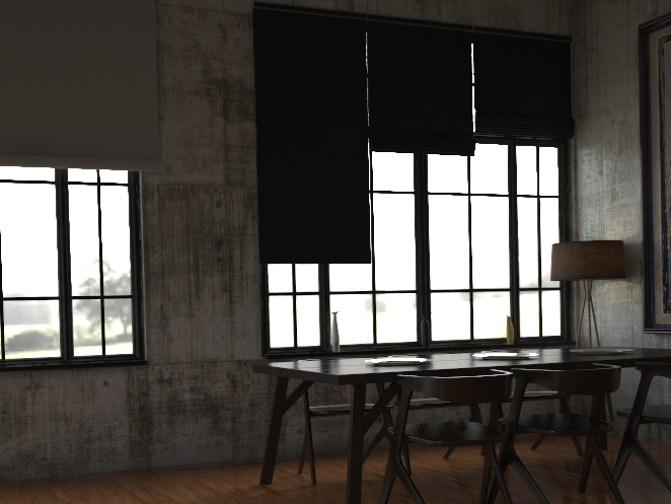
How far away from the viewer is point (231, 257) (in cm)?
859

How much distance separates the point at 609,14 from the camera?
10.0 m

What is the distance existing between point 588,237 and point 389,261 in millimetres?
2382

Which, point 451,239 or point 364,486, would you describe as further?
point 451,239

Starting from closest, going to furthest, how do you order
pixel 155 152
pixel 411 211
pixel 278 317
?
pixel 155 152, pixel 278 317, pixel 411 211

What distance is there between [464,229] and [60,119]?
14.4 feet

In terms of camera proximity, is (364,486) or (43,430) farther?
(43,430)

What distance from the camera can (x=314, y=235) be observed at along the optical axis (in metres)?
9.00

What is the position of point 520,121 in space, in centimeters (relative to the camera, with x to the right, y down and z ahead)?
(200, -141, 1011)

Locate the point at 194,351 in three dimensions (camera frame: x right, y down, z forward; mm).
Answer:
(-1332, 933, 8359)

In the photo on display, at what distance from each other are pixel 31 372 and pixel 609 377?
4.79 meters

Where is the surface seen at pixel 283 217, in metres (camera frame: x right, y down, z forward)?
(-0.51, -0.33, 8.87)

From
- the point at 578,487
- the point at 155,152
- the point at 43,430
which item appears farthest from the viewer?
the point at 155,152

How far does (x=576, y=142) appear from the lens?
1046cm

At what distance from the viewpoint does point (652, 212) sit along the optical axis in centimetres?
932

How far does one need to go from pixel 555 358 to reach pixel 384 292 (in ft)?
8.48

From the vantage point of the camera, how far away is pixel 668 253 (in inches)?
359

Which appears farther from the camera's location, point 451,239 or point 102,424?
point 451,239

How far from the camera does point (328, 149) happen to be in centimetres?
914

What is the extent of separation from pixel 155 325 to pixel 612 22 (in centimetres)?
580

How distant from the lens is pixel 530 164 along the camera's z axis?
10302 mm

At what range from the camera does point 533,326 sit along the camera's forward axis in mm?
10190

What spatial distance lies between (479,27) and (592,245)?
2647 millimetres
